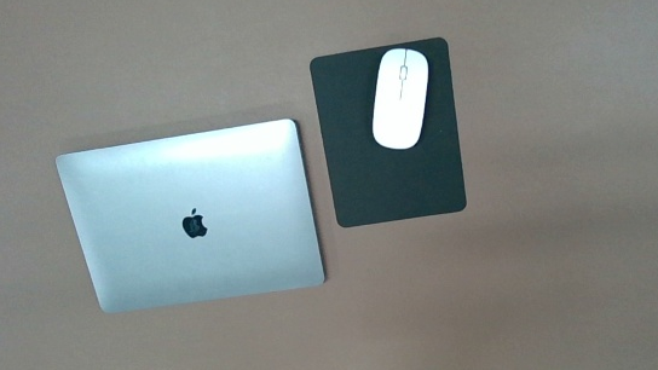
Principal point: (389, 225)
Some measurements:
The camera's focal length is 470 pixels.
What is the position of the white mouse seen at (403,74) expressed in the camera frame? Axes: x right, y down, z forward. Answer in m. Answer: (0.016, -0.173, 0.535)
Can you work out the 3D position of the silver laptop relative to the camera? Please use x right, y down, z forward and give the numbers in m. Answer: (-0.241, -0.010, 0.590)
